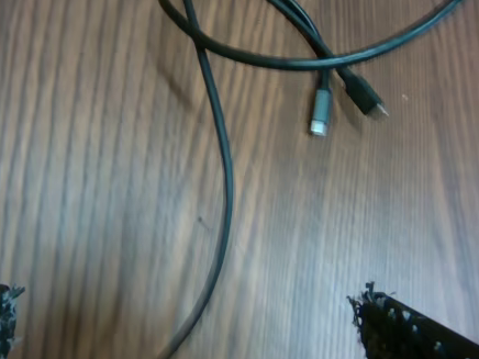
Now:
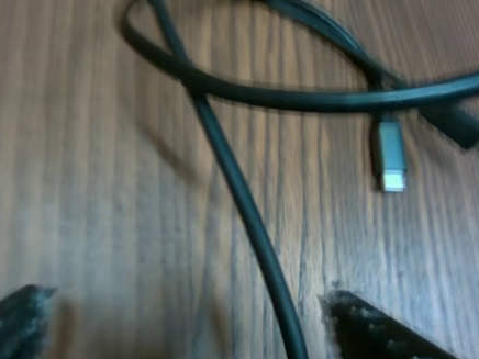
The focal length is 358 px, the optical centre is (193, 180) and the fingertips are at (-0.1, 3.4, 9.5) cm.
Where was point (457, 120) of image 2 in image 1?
[366, 94]
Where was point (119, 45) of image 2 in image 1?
[151, 4]
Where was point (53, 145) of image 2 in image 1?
[100, 68]
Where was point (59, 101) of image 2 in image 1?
[108, 39]
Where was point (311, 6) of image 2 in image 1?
out of view
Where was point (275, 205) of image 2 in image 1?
[239, 131]
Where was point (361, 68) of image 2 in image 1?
[316, 50]
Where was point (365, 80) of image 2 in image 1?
[316, 56]
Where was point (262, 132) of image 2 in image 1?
[239, 82]
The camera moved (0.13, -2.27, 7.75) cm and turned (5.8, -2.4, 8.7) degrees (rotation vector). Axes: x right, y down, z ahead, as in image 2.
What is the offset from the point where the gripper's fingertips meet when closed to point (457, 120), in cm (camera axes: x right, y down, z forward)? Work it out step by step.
In image 1: (366, 94)
Lens distortion: small
With the camera's turn undone = (366, 94) rotated by (-5.8, 2.4, -8.7) degrees = (368, 104)
Parallax in x = 368 - 457 = -89 px
Pixels from centre = 368 - 193 = 175 px
Depth = (focal length × move right - pixels from centre × move ahead) / parallax = (358 × 0.13 - 175 × 7.75) / (-89) = (46.54 - 1356.25) / (-89) = -1309.71 / (-89) = 14.7 cm
Right of the camera ≈ 11.0 cm
Down from the camera ≈ -2.5 cm
Offset = (right, down, depth) - fingertips = (11.0, -2.5, 14.7) - (-0.1, 3.4, 9.5) = (11.1, -5.9, 5.2) cm
If I closed now, would that point be between the fingertips? no
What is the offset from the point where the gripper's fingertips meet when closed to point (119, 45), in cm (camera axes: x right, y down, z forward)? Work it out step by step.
In image 1: (151, 4)
Lens distortion: small
With the camera's turn undone = (151, 4) rotated by (-5.8, 2.4, -8.7) degrees = (145, 54)
Parallax in x = 145 - 119 = 26 px
Pixels from centre = 145 - 193 = -48 px
Depth = (focal length × move right - pixels from centre × move ahead) / parallax = (358 × 0.13 - (-48) × 7.75) / 26 = (46.54 - (-372)) / 26 = 418.54 / 26 = 16.1 cm
Right of the camera = (x - centre x) × depth / focal length = (119 - 193) × 16.1 / 358 = -3.3 cm
Down from the camera = (y - centre y) × depth / focal length = (45 - 180) × 16.1 / 358 = -6.1 cm
Offset = (right, down, depth) - fingertips = (-3.3, -6.1, 16.1) - (-0.1, 3.4, 9.5) = (-3.2, -9.5, 6.6) cm
If I closed now, would that point be between the fingertips? no
